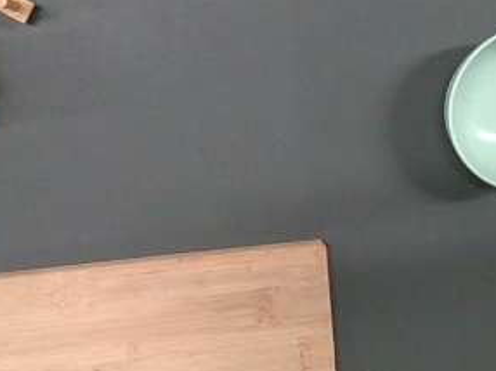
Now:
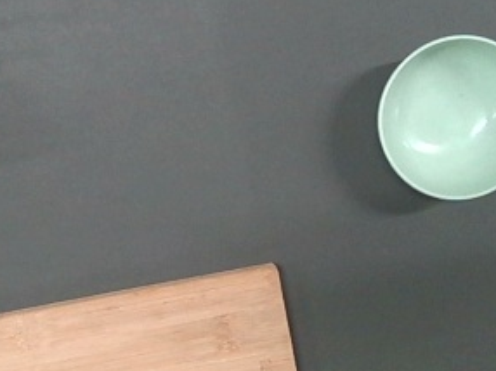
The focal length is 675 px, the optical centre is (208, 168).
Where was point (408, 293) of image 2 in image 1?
[453, 281]
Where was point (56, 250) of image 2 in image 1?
[102, 209]
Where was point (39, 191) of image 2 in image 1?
[89, 147]
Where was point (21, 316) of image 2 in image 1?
[62, 273]
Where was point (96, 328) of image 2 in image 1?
[137, 291]
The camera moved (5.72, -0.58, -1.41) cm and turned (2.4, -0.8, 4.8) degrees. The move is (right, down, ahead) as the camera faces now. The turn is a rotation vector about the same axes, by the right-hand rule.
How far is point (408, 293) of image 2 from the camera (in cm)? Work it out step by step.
In image 1: (453, 281)
Lens distortion: small
Without the rotation = (453, 281) rotated by (-2.4, 0.8, -4.8) degrees = (475, 289)
Parallax in x = 475 - 408 = 67 px
Pixels from centre = 475 - 208 = 267 px
Depth = (focal length * move right - pixels from centre * move ahead) / parallax = (675 * 5.72 - 267 * (-1.41)) / 67 = (3861 - (-376.47)) / 67 = 4237.47 / 67 = 63.2 cm
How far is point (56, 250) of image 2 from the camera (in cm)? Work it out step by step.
In image 1: (102, 209)
Lens distortion: small
Without the rotation = (102, 209) rotated by (-2.4, 0.8, -4.8) degrees = (116, 246)
Parallax in x = 116 - 56 = 60 px
Pixels from centre = 116 - 208 = -92 px
Depth = (focal length * move right - pixels from centre * move ahead) / parallax = (675 * 5.72 - (-92) * (-1.41)) / 60 = (3861 - 129.72) / 60 = 3731.28 / 60 = 62.2 cm
